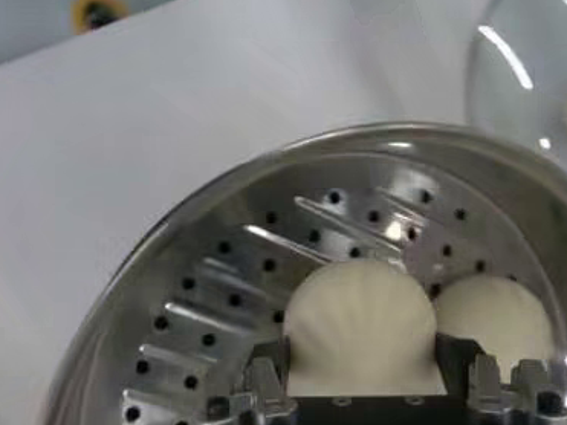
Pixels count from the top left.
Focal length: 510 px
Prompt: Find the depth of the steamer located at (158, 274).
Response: About 24.5 cm

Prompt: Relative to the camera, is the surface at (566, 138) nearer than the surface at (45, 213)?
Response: No

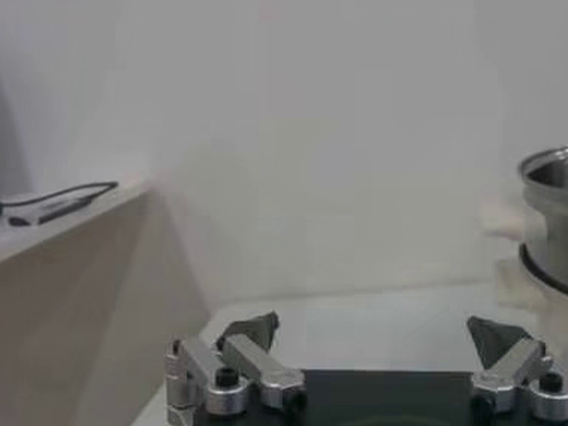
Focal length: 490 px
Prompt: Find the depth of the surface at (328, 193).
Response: About 69.9 cm

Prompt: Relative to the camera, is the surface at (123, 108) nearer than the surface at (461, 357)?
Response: No

